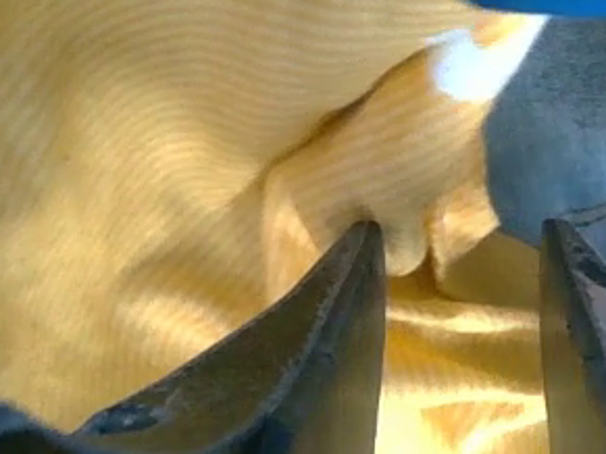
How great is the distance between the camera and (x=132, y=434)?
0.244 feet

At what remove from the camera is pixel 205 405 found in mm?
83

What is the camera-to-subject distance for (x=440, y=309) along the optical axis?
166 millimetres

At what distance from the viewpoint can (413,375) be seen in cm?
16.8

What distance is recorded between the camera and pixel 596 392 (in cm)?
8.0

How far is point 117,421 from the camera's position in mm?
79
